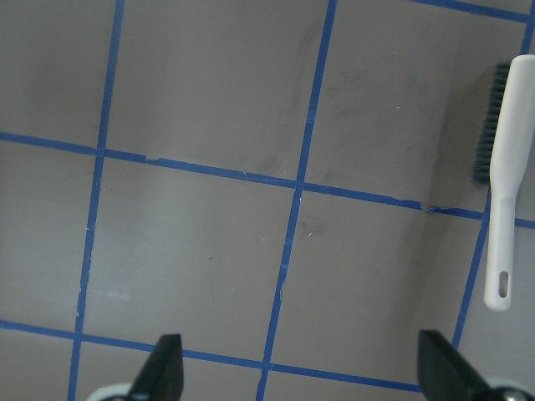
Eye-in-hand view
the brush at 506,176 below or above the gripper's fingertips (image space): above
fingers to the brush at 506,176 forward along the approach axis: 26.6 cm
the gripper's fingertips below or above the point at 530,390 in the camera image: above
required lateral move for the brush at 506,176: right
